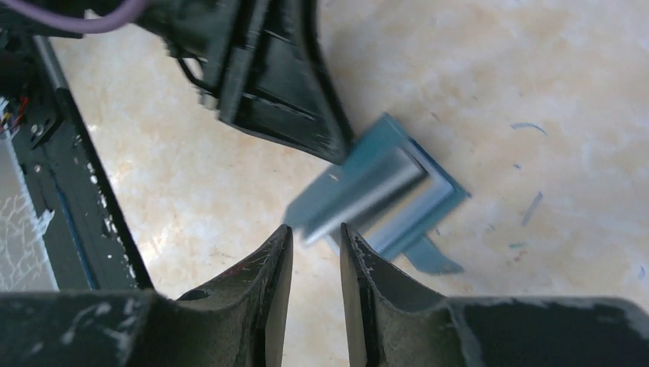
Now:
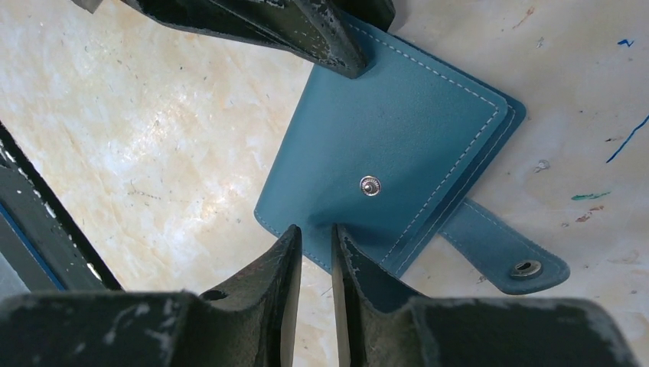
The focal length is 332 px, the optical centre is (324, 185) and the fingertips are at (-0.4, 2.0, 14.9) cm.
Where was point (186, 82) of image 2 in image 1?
[276, 179]
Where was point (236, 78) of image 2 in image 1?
[311, 178]
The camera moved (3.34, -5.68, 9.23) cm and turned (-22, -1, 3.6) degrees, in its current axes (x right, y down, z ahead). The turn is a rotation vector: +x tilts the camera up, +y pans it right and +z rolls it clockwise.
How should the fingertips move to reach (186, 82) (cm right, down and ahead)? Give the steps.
In image 1: (276, 179)
Lens distortion: small
Without the rotation = (276, 179) rotated by (22, 1, -3.6) degrees = (274, 47)
Disparity in x = 274 - 186 = 88 px
Pixels from centre = 274 - 324 = -50 px
Depth = (focal length * move right - pixels from centre * move ahead) / disparity = (332 * 3.34 - (-50) * 9.23) / 88 = (1108.88 - (-461.5)) / 88 = 1570.38 / 88 = 17.8 cm
Right of the camera = (x - centre x) * depth / focal length = (186 - 324) * 17.8 / 332 = -7.4 cm
Down from the camera = (y - centre y) * depth / focal length = (82 - 185) * 17.8 / 332 = -5.5 cm
From the fingertips = (right, down, depth) - fingertips = (-7.4, -5.5, 17.8) - (-0.4, 2.0, 14.9) = (-7.0, -7.5, 2.9) cm
Between the fingers? no
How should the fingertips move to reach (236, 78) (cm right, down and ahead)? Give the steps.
In image 1: (311, 178)
Lens distortion: small
Without the rotation = (311, 178) rotated by (22, 1, -3.6) degrees = (311, 44)
Disparity in x = 311 - 236 = 75 px
Pixels from centre = 311 - 324 = -13 px
Depth = (focal length * move right - pixels from centre * move ahead) / disparity = (332 * 3.34 - (-13) * 9.23) / 75 = (1108.88 - (-119.99)) / 75 = 1228.87 / 75 = 16.4 cm
Right of the camera = (x - centre x) * depth / focal length = (236 - 324) * 16.4 / 332 = -4.3 cm
Down from the camera = (y - centre y) * depth / focal length = (78 - 185) * 16.4 / 332 = -5.3 cm
From the fingertips = (right, down, depth) - fingertips = (-4.3, -5.3, 16.4) - (-0.4, 2.0, 14.9) = (-3.9, -7.3, 1.5) cm
Between the fingers? no
